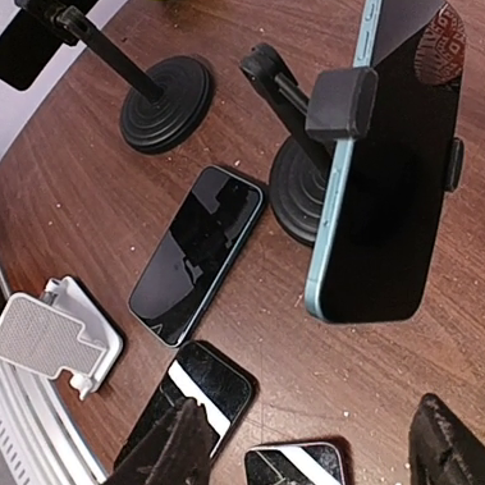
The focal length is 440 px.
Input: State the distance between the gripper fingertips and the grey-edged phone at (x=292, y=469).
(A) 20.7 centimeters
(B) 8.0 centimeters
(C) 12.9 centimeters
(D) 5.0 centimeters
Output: A
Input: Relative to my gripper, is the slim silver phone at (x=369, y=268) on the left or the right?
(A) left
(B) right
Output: B
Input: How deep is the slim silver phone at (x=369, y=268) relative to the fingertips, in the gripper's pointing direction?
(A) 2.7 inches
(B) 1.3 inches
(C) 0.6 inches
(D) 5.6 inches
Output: A
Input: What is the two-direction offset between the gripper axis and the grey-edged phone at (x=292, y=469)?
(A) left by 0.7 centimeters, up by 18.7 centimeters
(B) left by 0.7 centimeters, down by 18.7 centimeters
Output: B
